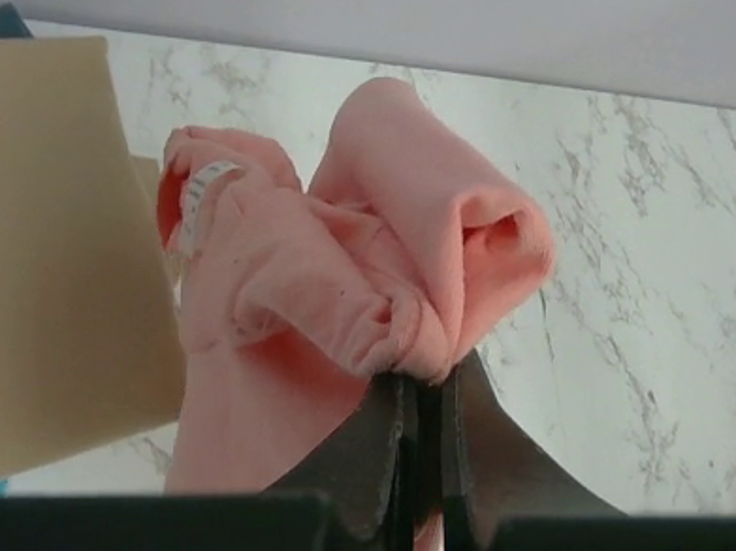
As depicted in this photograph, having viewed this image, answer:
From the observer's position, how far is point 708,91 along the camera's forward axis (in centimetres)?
79.0

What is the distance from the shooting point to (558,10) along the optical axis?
0.59 meters

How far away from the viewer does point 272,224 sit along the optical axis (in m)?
0.16

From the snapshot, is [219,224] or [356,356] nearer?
[356,356]

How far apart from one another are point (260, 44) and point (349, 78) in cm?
7.8

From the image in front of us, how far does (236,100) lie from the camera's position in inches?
22.80

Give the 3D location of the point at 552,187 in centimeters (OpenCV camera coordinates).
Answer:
(17.7, -8.5, 69.3)

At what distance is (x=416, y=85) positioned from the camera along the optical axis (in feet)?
2.15

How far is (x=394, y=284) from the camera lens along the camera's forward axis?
129 millimetres

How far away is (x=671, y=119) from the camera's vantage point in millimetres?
790

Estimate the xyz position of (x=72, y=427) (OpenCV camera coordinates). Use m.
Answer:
(-0.132, 0.069, 0.346)

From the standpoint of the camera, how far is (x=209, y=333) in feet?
0.55

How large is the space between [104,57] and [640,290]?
1.750 feet

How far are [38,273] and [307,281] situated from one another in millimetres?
250

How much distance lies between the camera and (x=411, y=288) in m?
0.13

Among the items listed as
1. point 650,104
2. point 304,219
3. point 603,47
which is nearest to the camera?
point 304,219

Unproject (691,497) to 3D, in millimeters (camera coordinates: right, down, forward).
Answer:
(307, 211, 675)

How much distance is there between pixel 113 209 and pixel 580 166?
487 millimetres

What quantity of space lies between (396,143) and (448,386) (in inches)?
2.27

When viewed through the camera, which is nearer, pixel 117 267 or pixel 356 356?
pixel 356 356

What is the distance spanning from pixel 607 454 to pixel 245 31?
472mm

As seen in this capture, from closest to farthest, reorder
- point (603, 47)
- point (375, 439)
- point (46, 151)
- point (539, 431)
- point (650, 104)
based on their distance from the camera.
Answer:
point (375, 439), point (46, 151), point (539, 431), point (603, 47), point (650, 104)

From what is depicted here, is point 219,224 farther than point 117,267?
No
